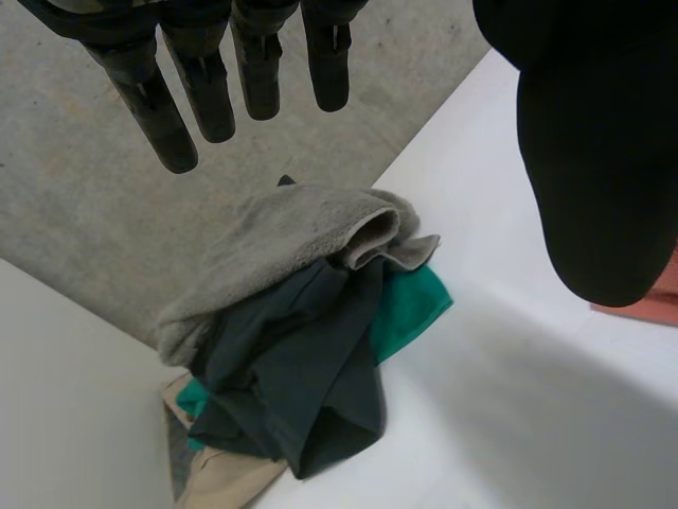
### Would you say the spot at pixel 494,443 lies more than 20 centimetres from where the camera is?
Yes

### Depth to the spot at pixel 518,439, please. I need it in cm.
24.3

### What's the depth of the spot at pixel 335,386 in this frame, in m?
0.337

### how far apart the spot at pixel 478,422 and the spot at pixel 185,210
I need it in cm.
59.1

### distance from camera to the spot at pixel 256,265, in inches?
15.5

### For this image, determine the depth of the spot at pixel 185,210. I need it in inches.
27.8

